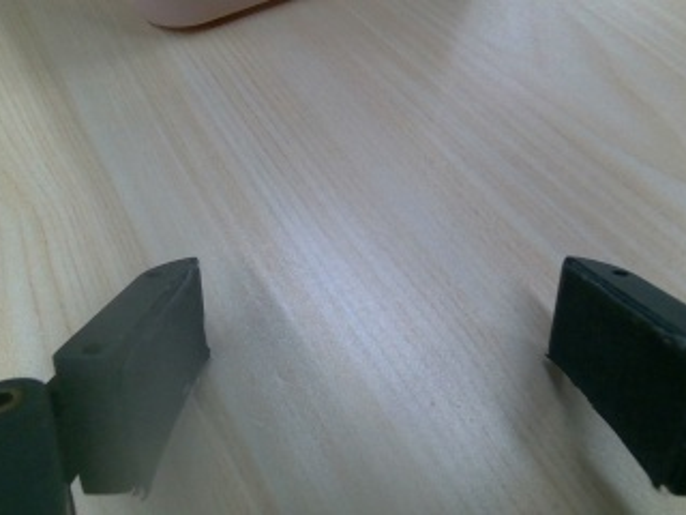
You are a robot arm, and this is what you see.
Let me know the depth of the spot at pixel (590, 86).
14cm.
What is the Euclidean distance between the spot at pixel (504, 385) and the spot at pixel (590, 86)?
10cm.
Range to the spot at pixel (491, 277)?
11cm.
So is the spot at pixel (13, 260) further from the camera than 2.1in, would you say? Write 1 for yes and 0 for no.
1
